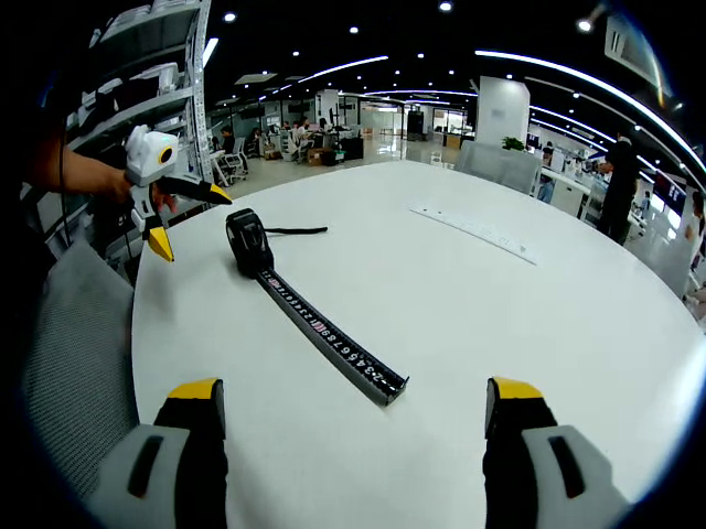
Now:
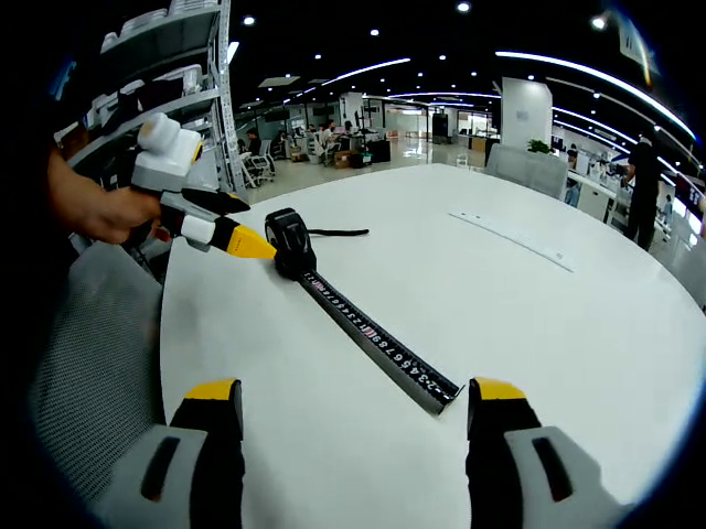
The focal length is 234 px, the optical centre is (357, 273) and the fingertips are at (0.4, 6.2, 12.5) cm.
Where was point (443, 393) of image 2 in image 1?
[389, 385]
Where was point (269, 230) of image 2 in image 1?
[229, 230]
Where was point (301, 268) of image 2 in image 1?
[259, 266]
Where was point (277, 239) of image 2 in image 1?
[236, 239]
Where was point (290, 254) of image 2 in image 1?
[248, 253]
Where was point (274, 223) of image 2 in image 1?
[233, 223]
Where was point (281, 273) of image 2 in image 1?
[241, 272]
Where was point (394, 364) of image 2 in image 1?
[341, 357]
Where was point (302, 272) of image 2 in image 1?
[260, 270]
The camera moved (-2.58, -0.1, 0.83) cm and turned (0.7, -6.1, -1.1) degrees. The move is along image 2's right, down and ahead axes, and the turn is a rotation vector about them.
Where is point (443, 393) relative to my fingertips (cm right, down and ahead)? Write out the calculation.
Match in image 1: (389, 385)
Lens distortion: too large to triangulate
Estimated depth ≈ 15.7 cm
Right of the camera ≈ 6.8 cm
Down from the camera ≈ 9.4 cm
Offset = (right, down, depth) - fingertips = (6.8, 9.4, 15.7) - (0.4, 6.2, 12.5) = (6.4, 3.2, 3.2) cm
Would the fingertips close on that exact spot? no
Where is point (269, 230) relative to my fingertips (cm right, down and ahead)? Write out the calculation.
Match in image 1: (229, 230)
Lens distortion: too large to triangulate
Estimated depth ≈ 30.2 cm
Right of the camera ≈ -12.0 cm
Down from the camera ≈ -5.9 cm
Offset = (right, down, depth) - fingertips = (-12.0, -5.9, 30.2) - (0.4, 6.2, 12.5) = (-12.4, -12.1, 17.7) cm
Would the fingertips close on that exact spot? no
